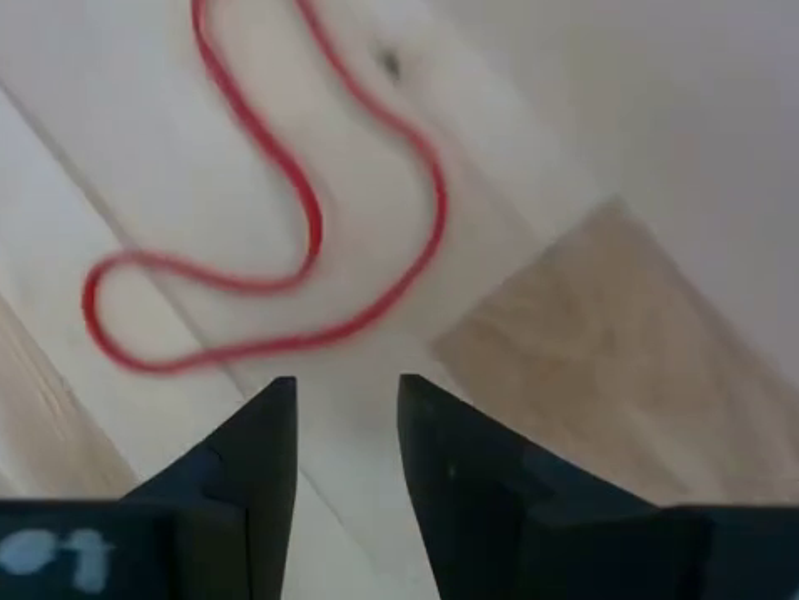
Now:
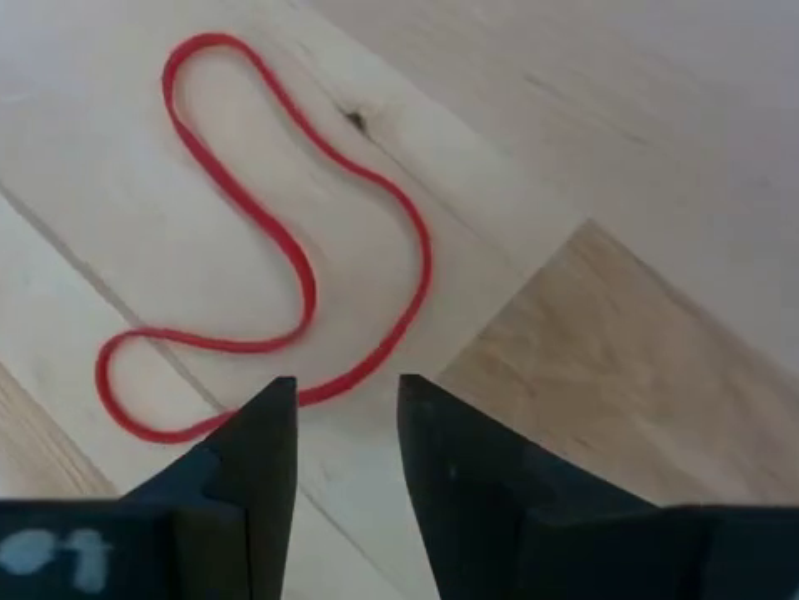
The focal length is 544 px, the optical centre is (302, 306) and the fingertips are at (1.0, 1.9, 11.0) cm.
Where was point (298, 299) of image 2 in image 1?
[303, 240]
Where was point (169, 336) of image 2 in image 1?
[166, 266]
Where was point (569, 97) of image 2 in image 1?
[616, 65]
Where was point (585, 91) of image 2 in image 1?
[634, 60]
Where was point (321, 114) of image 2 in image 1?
[355, 51]
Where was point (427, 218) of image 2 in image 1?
[447, 173]
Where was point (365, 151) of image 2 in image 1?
[394, 96]
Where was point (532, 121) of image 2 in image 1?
[573, 85]
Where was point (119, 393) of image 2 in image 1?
[105, 320]
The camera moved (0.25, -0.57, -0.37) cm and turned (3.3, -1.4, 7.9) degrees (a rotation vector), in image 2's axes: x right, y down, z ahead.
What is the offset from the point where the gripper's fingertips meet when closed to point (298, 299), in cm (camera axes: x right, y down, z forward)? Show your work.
In image 1: (303, 240)
Lens distortion: small
With the camera's turn undone = (303, 240) rotated by (-3.3, 1.4, -7.9) degrees = (309, 271)
Disparity in y = 271 − 299 = -28 px
Pixels from centre = 271 − 306 = -35 px
Depth = (focal length × move down − pixels from centre × move ahead) ÷ disparity = (544 × (-0.57) − (-35) × (-0.37)) ÷ (-28) = (-310.08 − 12.95) ÷ (-28) = -323.03 ÷ (-28) = 11.5 cm
Right of the camera = (x − centre x) × depth ÷ focal length = (298 − 302) × 11.5 ÷ 544 = -0.1 cm
Down from the camera = (y − centre y) × depth ÷ focal length = (299 − 306) × 11.5 ÷ 544 = -0.1 cm
From the fingertips = (right, down, depth) − fingertips = (-0.1, -0.1, 11.5) − (1.0, 1.9, 11.0) = (-1.1, -2.0, 0.5) cm
Would the fingertips close on that exact spot? maybe
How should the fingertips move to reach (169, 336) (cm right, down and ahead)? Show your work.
In image 1: (166, 266)
Lens distortion: small
With the camera's turn undone = (166, 266) rotated by (-3.3, 1.4, -7.9) degrees = (178, 315)
Disparity in y = 315 − 336 = -21 px
Pixels from centre = 315 − 306 = 9 px
Depth = (focal length × move down − pixels from centre × move ahead) ÷ disparity = (544 × (-0.57) − 9 × (-0.37)) ÷ (-21) = (-310.08 − (-3.33)) ÷ (-21) = -306.75 ÷ (-21) = 14.6 cm
Right of the camera = (x − centre x) × depth ÷ focal length = (169 − 302) × 14.6 ÷ 544 = -3.6 cm
Down from the camera = (y − centre y) × depth ÷ focal length = (336 − 306) × 14.6 ÷ 544 = 0.8 cm
From the fingertips = (right, down, depth) − fingertips = (-3.6, 0.8, 14.6) − (1.0, 1.9, 11.0) = (-4.6, -1.1, 3.6) cm
Would the fingertips close on that exact spot? no
